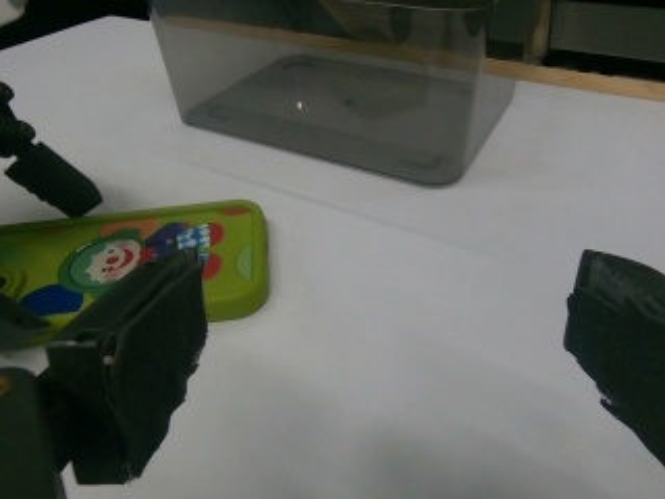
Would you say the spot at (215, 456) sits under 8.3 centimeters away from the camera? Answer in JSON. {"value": false}
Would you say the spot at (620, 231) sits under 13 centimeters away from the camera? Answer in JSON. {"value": false}
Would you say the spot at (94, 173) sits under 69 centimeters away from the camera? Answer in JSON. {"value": true}
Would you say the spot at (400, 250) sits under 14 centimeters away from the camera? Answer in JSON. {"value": false}
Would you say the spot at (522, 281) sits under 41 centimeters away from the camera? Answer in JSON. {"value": true}
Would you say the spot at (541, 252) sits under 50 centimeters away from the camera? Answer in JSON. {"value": true}
